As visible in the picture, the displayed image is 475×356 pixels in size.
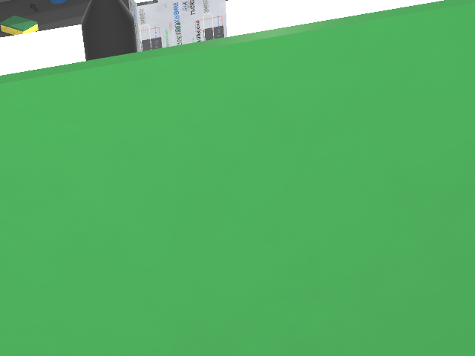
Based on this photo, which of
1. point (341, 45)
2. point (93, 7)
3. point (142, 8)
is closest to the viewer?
point (341, 45)

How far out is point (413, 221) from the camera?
63.22 inches

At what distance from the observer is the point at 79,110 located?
138.0 centimetres

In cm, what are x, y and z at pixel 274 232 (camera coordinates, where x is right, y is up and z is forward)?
(4.8, -7.0, 155.1)

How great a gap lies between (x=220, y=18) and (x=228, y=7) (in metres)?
0.388

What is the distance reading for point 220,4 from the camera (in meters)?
2.159

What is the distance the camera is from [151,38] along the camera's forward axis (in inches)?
84.65

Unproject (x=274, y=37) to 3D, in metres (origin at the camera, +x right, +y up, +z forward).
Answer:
(0.043, 0.164, 1.402)

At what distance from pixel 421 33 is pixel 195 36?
0.784 m

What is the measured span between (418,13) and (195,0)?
767 millimetres

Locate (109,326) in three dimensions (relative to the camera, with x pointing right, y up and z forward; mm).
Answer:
(-166, -192, 1555)

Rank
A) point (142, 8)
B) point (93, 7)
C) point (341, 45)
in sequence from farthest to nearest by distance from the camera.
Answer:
point (142, 8) → point (93, 7) → point (341, 45)

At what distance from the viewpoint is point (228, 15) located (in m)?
2.520

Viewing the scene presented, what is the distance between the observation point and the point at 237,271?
156.6 centimetres

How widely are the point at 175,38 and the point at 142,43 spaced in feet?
0.199

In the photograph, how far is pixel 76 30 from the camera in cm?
249.5

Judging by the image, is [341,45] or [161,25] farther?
[161,25]

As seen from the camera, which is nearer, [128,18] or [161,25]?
[128,18]

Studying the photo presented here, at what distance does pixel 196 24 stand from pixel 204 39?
3.5 centimetres

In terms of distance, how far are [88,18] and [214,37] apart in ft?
1.001

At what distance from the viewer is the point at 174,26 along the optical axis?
2.152m

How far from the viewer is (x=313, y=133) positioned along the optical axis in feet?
4.881
